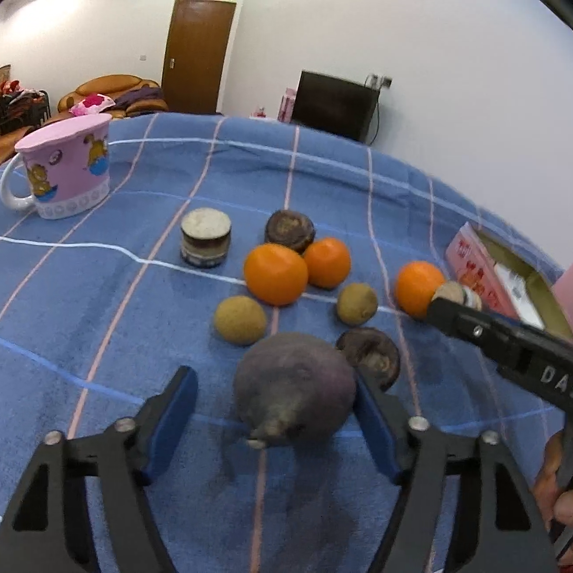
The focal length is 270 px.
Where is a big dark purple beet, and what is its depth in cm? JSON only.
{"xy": [294, 395], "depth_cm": 8.5}
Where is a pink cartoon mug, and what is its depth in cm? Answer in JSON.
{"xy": [66, 176], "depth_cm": 16.5}
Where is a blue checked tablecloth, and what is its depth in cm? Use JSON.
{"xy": [57, 287], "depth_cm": 13.5}
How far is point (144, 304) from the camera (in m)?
0.146
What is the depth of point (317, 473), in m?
0.104
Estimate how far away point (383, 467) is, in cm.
6.7
